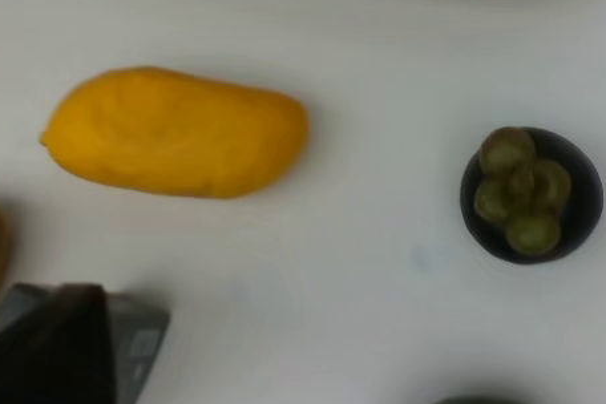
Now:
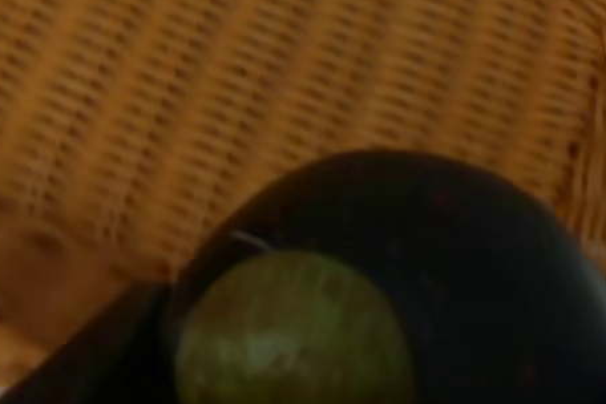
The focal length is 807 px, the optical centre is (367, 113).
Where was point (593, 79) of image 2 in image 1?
out of view
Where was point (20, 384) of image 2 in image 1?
on the gripper
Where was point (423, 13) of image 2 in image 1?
out of view
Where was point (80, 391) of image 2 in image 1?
on the gripper
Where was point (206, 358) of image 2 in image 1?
moved
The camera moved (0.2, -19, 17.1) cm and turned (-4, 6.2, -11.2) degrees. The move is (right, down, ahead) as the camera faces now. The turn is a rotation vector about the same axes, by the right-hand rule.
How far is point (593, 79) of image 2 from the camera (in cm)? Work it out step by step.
Match in image 1: out of view, so can't triangulate
Estimated depth ≈ 26.0 cm
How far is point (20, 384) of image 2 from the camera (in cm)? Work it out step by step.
Match in image 1: it moves with the camera, so can't triangulate
Estimated depth ≈ 8.9 cm
